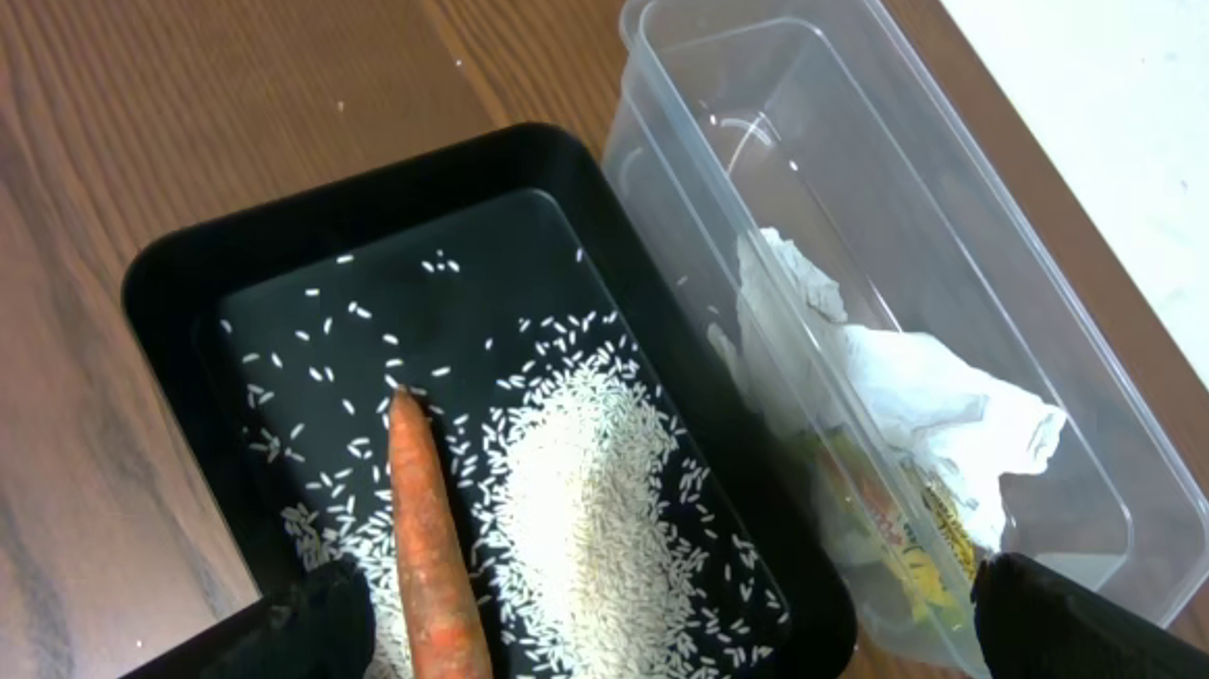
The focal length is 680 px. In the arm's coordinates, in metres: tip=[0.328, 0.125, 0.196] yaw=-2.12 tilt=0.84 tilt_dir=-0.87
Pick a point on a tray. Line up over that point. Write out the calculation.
Tray: at (422, 262)
Spot straight below the gripper: (499, 587)
Gap right in the image ≈ -0.048 m
Gap up in the image ≈ 0.140 m
Image right, in the arm's axes = (cos(yaw), sin(yaw)) = (cos(-2.12), sin(-2.12)) = (-0.522, -0.853)
Image up, in the arm's axes = (-sin(yaw), cos(yaw)) = (0.853, -0.522)
Move = gap right × image right + gap up × image up = -0.048 × (-0.522, -0.853) + 0.140 × (0.853, -0.522) = (0.144, -0.032) m
Target = tip + move = (0.328, 0.125) + (0.144, -0.032) = (0.472, 0.093) m
Distance to move = √(0.144² + (-0.032)²) = 0.148 m
Lined up to begin with (within 0.02 m)? 0.148 ≥ 0.02, so no
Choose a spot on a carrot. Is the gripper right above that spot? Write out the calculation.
Carrot: at (445, 634)
Spot straight below the gripper: (499, 587)
Gap right in the image ≈ -0.021 m
Gap up in the image ≈ -0.016 m
Image right, in the arm's axes = (cos(yaw), sin(yaw)) = (cos(-2.12), sin(-2.12)) = (-0.522, -0.853)
Image up, in the arm's axes = (-sin(yaw), cos(yaw)) = (0.853, -0.522)
Move = gap right × image right + gap up × image up = -0.021 × (-0.522, -0.853) + (-0.016) × (0.853, -0.522) = (-0.003, 0.026) m
Target = tip + move = (0.328, 0.125) + (-0.003, 0.026) = (0.325, 0.151) m
Distance to move = √((-0.003)² + 0.026²) = 0.026 m
Lined up (within 0.02 m)? 0.026 ≥ 0.02, so no
